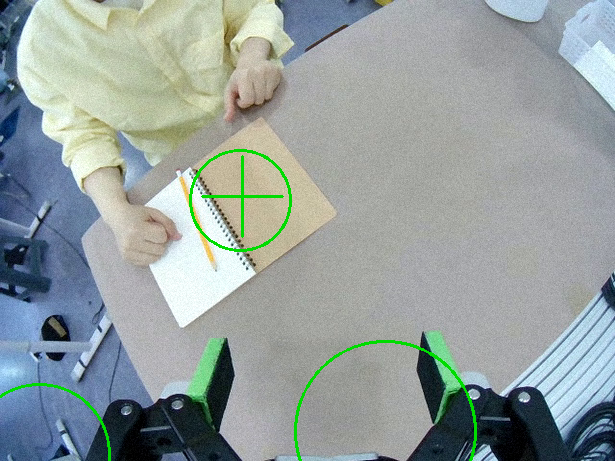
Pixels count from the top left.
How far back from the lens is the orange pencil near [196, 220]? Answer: 50.8 centimetres
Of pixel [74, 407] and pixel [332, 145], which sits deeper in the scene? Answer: Pixel [74, 407]
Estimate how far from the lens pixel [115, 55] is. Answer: 42.2 centimetres
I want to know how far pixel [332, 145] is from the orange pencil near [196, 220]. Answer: 23.2 centimetres
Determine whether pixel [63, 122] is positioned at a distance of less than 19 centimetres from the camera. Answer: No
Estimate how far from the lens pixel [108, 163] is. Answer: 51.6 centimetres
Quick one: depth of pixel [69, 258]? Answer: 160.1 centimetres
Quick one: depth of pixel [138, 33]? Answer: 40.8 centimetres
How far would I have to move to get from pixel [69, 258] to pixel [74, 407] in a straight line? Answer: 83.9 centimetres
